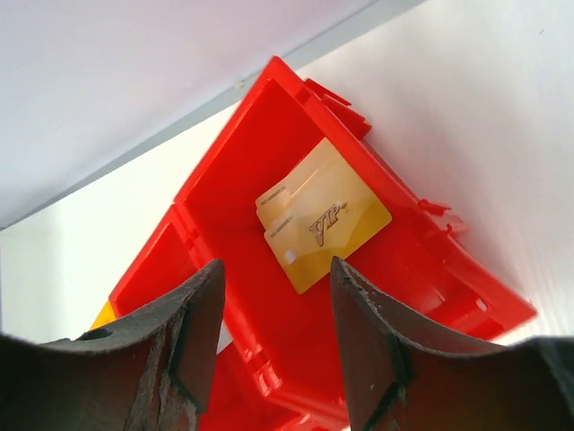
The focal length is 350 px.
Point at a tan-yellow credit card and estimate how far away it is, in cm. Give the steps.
Pixel: (334, 215)
Opposite edges: (294, 193), (347, 256)
Size in the image = sqrt((347 - 294)^2 + (256 - 193)^2) = 82 px
Actual size ≈ 5.8 cm
Depth = focal length * actual size / size in the image = 350 * 5.8 / 82 = 24.8 cm
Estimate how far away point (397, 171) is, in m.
0.227
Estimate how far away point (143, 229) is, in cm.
40.6
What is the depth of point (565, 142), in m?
0.177
